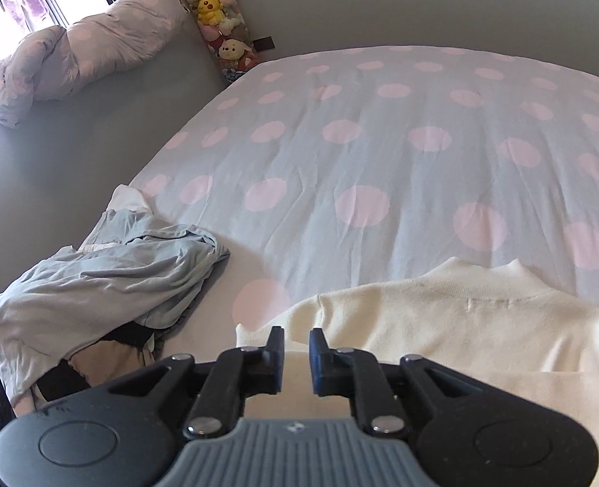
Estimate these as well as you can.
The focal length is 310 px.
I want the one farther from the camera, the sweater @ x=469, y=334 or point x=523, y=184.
point x=523, y=184

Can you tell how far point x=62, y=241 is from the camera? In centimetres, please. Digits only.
107.6

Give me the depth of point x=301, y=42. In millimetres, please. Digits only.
1561

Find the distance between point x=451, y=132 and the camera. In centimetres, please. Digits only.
43.6

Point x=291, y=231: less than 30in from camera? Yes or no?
yes

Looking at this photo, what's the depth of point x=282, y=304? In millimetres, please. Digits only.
338

